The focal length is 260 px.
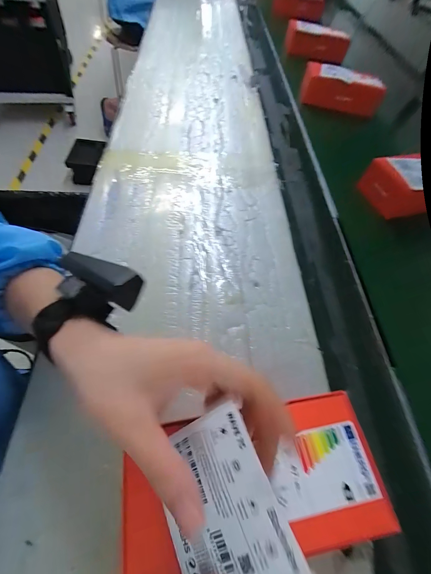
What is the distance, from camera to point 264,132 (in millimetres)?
532

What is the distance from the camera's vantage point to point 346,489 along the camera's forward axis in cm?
18.6

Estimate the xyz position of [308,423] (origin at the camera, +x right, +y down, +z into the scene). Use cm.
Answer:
(7.3, 10.7, 20.6)

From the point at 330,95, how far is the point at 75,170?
127.6 centimetres

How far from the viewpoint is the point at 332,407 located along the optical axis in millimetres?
213

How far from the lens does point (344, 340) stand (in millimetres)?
312

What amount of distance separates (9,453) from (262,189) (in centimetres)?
45.1

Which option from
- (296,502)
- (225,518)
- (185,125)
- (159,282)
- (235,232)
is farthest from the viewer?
(185,125)

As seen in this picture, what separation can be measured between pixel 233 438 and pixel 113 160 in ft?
1.56

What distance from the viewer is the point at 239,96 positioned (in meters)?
0.59

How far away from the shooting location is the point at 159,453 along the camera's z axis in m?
0.14

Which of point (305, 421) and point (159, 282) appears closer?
point (305, 421)

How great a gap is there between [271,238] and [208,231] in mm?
95

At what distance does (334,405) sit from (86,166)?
1552 mm

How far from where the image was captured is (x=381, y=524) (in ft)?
0.58

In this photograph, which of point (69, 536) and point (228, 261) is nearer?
point (69, 536)

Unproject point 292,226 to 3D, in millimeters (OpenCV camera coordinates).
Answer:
(120, -95, 410)

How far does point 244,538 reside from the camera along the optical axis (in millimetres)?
131

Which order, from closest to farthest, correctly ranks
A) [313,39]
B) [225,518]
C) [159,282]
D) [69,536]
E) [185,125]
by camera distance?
[225,518] < [69,536] < [159,282] < [185,125] < [313,39]

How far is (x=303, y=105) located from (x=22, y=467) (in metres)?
0.83

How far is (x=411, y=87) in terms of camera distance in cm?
120.2

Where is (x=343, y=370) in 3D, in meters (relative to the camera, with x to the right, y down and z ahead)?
(0.142, 0.093, 0.292)

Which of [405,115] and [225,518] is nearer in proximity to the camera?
[225,518]
